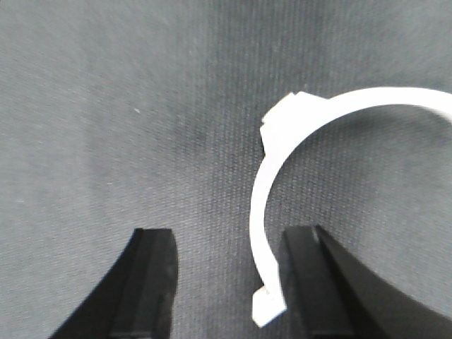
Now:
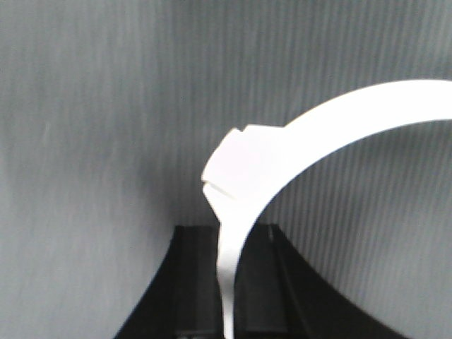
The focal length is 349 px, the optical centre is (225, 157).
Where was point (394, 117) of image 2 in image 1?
[372, 99]
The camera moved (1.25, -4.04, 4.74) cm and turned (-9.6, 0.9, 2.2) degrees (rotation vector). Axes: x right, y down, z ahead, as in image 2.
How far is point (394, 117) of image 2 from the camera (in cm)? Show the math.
In image 1: (372, 99)
Lens distortion: small
With the camera's turn undone = (372, 99) rotated by (9.6, -0.9, -2.2) degrees = (368, 31)
Disparity in y = 31 - 117 = -86 px
Pixels from centre = 31 - 157 = -126 px
Depth = (focal length * move down - pixels from centre * move ahead) / disparity = (349 * (-4.04) - (-126) * 4.74) / (-86) = (-1409.96 - (-597.24)) / (-86) = -812.72 / (-86) = 9.5 cm
